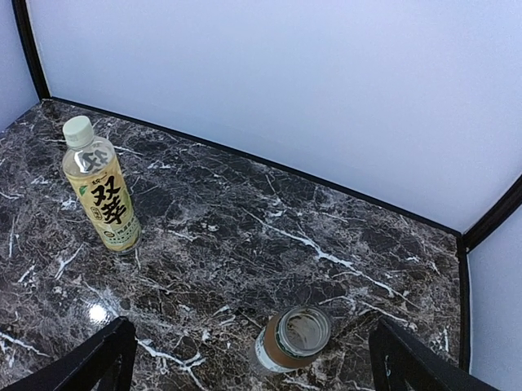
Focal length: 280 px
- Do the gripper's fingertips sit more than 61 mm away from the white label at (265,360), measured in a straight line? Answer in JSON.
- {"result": true}
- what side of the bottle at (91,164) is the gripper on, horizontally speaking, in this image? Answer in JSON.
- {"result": "right"}
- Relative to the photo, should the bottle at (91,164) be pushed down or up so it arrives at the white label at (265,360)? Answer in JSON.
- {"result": "down"}
